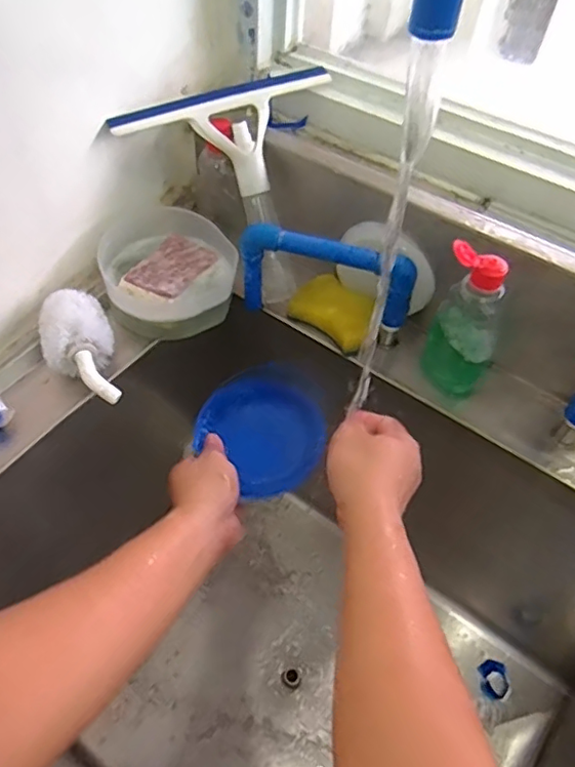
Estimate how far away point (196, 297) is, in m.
0.643
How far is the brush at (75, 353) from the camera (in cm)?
59.0
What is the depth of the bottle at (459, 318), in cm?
55.7
